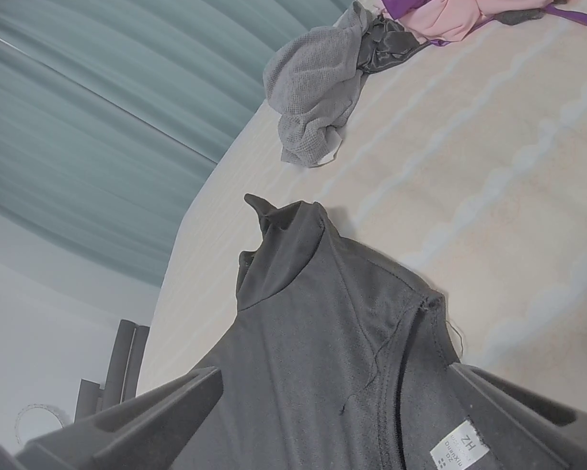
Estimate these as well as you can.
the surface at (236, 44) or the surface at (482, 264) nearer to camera The surface at (482, 264).
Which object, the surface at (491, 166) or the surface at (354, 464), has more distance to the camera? The surface at (491, 166).
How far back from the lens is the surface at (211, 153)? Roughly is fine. ~1.59 meters.
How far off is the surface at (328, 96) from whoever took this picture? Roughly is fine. ~0.33 meters.
